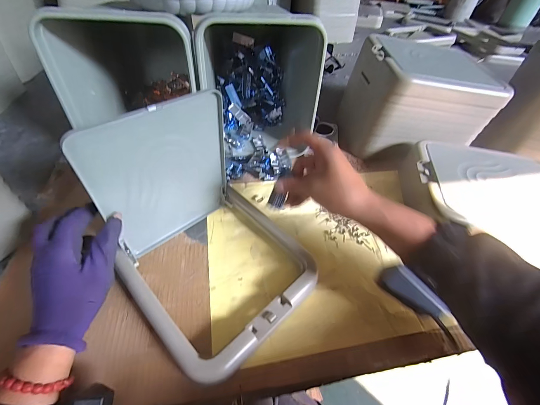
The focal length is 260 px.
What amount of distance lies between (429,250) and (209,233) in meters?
0.309

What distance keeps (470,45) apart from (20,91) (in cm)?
168.7

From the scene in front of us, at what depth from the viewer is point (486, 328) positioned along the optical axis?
25.7cm

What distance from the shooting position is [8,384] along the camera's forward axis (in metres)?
0.225

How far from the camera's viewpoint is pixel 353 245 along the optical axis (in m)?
0.432

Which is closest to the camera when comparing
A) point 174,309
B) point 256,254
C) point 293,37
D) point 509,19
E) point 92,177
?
point 92,177

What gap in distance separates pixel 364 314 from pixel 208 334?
0.204 metres

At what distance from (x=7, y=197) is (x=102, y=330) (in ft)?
0.733

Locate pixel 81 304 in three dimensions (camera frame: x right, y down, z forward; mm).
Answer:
(-188, 102, 265)

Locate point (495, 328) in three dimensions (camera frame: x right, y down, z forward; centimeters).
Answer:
(21.3, 11.9, 24.9)

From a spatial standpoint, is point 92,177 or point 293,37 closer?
point 92,177

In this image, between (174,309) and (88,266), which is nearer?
(88,266)

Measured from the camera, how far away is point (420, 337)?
343 mm

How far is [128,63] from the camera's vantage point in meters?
0.680

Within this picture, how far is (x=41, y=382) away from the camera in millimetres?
236

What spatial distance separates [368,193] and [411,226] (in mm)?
56

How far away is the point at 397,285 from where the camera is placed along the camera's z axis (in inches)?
11.13

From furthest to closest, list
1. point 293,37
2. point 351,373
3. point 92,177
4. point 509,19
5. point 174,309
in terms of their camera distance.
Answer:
point 509,19 > point 293,37 > point 174,309 > point 351,373 > point 92,177

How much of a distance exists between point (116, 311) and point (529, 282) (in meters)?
0.453

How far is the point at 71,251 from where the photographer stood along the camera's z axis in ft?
0.933

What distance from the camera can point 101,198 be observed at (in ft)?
0.984

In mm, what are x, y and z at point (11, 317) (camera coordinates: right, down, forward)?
(-330, 147, 338)

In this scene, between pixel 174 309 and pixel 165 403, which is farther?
pixel 174 309
